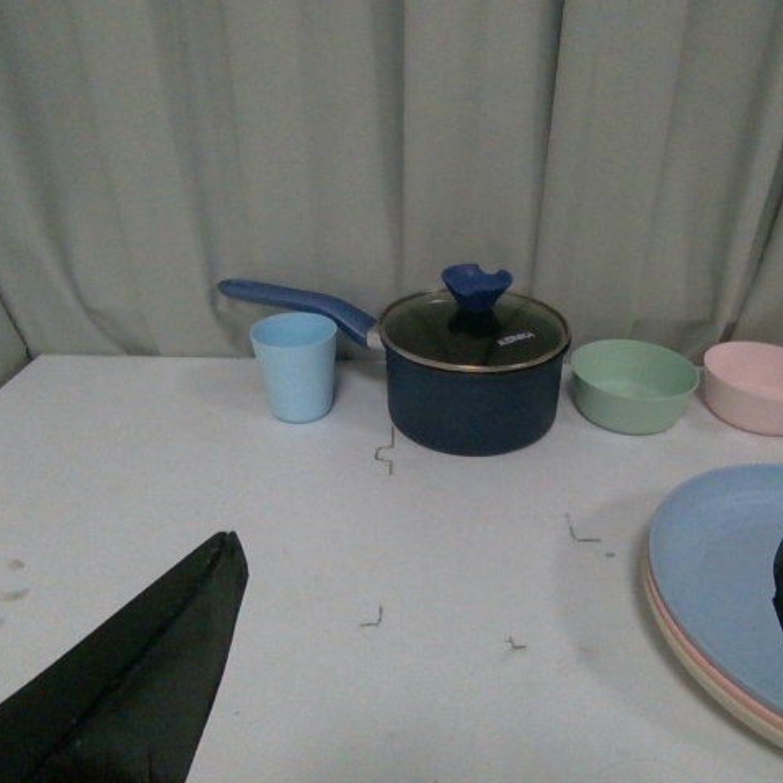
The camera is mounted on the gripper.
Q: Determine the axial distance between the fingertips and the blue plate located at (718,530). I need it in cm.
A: The axial distance from the jaws to the blue plate located at (718,530) is 27.6 centimetres.
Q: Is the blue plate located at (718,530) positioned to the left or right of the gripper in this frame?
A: Horizontally, the blue plate located at (718,530) is offset from the gripper to the right.
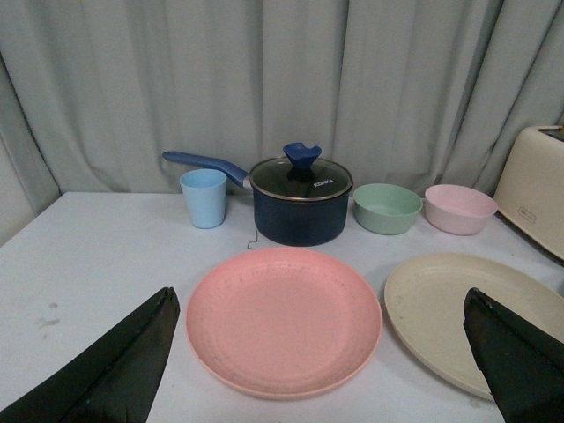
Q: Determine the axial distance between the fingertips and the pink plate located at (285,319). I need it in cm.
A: The axial distance from the jaws to the pink plate located at (285,319) is 23.5 centimetres.
